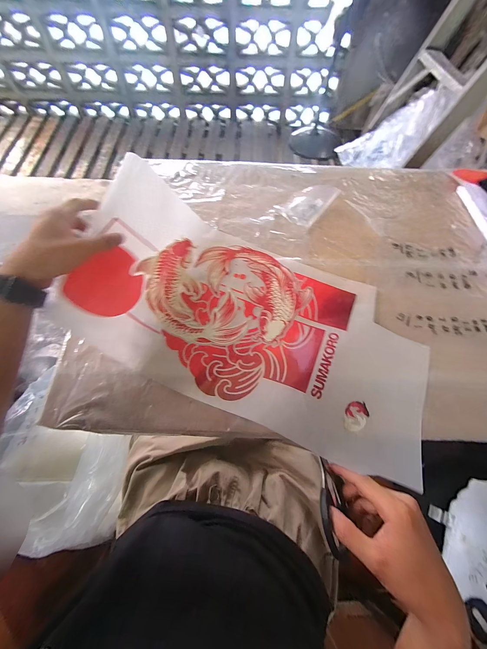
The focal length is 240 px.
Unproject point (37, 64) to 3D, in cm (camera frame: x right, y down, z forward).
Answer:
(-149.6, -189.0, 177.1)

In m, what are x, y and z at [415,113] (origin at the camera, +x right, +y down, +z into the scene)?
(0.703, -0.862, 0.996)

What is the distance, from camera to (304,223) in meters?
0.473

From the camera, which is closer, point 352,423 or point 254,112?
point 352,423

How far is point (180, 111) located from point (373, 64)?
1.443 meters

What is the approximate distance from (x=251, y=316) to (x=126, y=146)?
7.687ft

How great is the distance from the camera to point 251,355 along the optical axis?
1.179 ft

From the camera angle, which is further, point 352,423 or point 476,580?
point 476,580

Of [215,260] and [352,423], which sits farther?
[215,260]

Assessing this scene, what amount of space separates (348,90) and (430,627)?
2.577m

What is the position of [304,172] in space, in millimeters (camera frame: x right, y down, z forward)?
(135, -337, 541)

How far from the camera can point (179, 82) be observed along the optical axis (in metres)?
1.884

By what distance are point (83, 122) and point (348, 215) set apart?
2593 mm

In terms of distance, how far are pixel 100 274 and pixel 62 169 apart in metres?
2.140

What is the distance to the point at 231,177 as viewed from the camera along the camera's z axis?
52.4 cm

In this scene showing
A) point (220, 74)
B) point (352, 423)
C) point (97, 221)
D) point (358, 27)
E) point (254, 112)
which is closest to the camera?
point (352, 423)

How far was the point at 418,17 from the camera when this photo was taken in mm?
1475

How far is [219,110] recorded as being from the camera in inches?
80.04

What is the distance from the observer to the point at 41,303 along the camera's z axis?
0.283 meters

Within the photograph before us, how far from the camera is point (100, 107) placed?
6.506ft

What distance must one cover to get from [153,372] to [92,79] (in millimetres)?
2639

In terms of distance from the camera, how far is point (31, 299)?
268mm

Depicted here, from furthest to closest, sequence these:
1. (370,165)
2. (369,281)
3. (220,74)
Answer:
1. (220,74)
2. (370,165)
3. (369,281)
